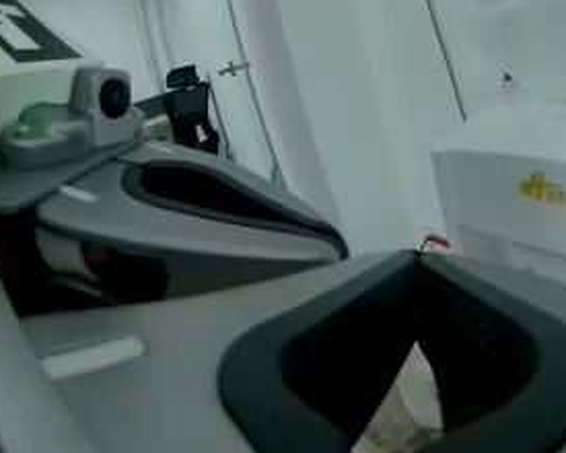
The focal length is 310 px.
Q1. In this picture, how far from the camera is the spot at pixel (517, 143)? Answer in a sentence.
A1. The estimated depth of the spot at pixel (517, 143) from the camera is 0.227 m.

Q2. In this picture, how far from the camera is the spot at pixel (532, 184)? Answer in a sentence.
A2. The estimated depth of the spot at pixel (532, 184) from the camera is 0.217 m.

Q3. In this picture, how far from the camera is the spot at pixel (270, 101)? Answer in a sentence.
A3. The estimated depth of the spot at pixel (270, 101) from the camera is 0.696 m.

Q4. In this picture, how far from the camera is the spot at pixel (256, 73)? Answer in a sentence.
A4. The estimated depth of the spot at pixel (256, 73) from the camera is 0.665 m.

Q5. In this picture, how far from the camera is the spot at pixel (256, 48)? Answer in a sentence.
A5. The estimated depth of the spot at pixel (256, 48) from the camera is 0.640 m.

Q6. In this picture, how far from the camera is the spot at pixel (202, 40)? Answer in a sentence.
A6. The estimated depth of the spot at pixel (202, 40) from the camera is 2.351 m.

